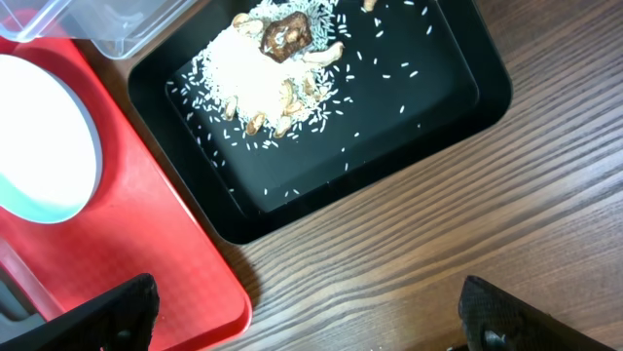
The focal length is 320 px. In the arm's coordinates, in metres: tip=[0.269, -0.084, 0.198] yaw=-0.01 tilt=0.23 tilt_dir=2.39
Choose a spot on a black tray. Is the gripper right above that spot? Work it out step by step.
Black tray: at (455, 97)
Going straight down, the gripper lands at: (348, 154)
Gap right in the image ≈ 0.084 m
Gap up in the image ≈ 0.052 m
Image right, in the arm's axes = (cos(yaw), sin(yaw)) = (cos(-0.01), sin(-0.01)) = (1.000, -0.010)
Image up, in the arm's axes = (-sin(yaw), cos(yaw)) = (0.010, 1.000)
Move = gap right · image right + gap up · image up = 0.084 · (1.000, -0.010) + 0.052 · (0.010, 1.000) = (0.085, 0.051) m
Target = tip + move = (0.269, -0.084) + (0.085, 0.051) = (0.354, -0.033) m
Distance to move = √(0.085² + 0.051²) = 0.099 m
Lined up (within 0.02 m)? 0.099 ≥ 0.02, so no
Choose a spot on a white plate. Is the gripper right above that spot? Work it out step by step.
White plate: at (51, 146)
Going straight down, the gripper lands at: (348, 154)
Gap right in the image ≈ -0.336 m
Gap up in the image ≈ -0.006 m, ignoring height (the point only appears above the landing spot because of the viewpoint)
Image right, in the arm's axes = (cos(yaw), sin(yaw)) = (cos(-0.01), sin(-0.01)) = (1.000, -0.010)
Image up, in the arm's axes = (-sin(yaw), cos(yaw)) = (0.010, 1.000)
Move = gap right · image right + gap up · image up = -0.336 · (1.000, -0.010) + (-0.006) · (0.010, 1.000) = (-0.336, -0.003) m
Target = tip + move = (0.269, -0.084) + (-0.336, -0.003) = (-0.067, -0.087) m
Distance to move = √((-0.336)² + (-0.003)²) = 0.336 m
Lined up (within 0.02 m)? 0.336 ≥ 0.02, so no
